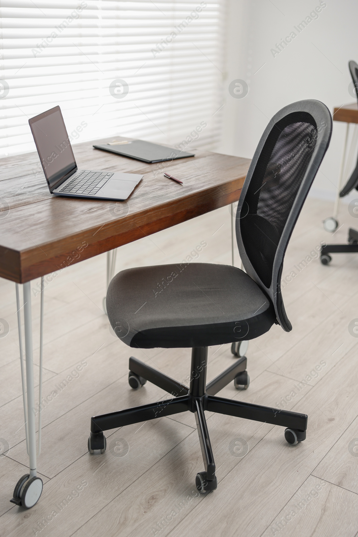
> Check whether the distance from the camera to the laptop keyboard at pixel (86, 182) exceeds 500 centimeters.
No
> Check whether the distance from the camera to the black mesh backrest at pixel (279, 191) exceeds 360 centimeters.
No
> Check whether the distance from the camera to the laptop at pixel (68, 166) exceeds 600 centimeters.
No
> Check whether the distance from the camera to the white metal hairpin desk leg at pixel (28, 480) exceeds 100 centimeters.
Yes
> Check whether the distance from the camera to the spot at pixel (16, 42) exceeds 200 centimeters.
Yes
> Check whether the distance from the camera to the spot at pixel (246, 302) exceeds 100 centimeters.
Yes
